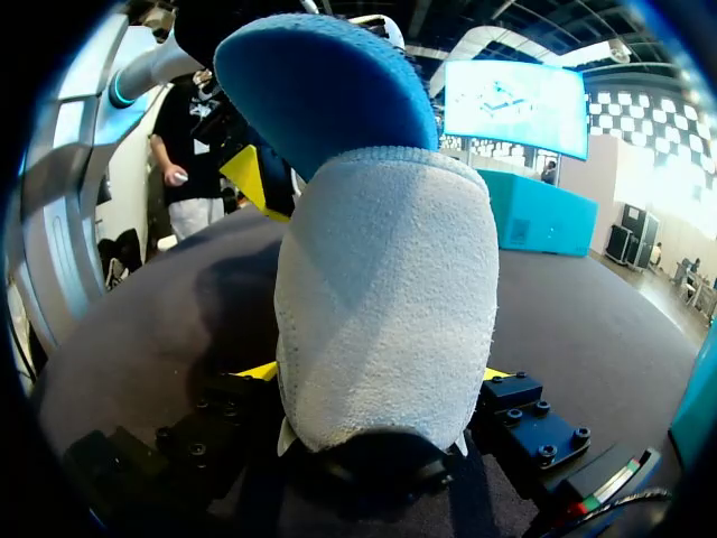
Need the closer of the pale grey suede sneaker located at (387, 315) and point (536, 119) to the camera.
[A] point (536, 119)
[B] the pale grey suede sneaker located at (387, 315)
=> B
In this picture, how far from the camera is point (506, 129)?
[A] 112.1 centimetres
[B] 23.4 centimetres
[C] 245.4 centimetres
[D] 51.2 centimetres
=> A
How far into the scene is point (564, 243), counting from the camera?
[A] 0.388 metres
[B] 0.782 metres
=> A
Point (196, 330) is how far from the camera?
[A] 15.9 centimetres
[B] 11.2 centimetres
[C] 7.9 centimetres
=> A
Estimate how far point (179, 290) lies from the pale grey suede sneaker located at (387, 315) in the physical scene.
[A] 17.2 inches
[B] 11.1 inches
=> B
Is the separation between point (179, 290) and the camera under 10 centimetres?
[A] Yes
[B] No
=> B
